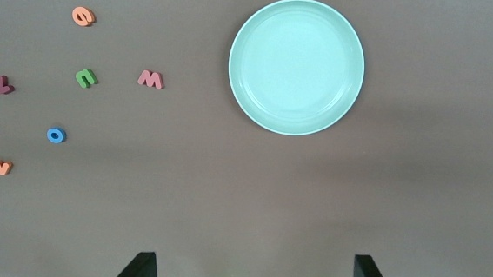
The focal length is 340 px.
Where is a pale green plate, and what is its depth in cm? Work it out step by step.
Pixel: (296, 67)
Edges: (248, 115), (345, 18)
Span in the image = √((345 − 248)² + (115 − 18)²) = 137 px
Physical span ≈ 19.9 cm
Depth = focal length × physical span / span in the image = 340 × 19.9 / 137 = 49.4 cm
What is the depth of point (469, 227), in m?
0.62
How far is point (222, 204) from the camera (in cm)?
59.5
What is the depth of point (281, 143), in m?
0.56
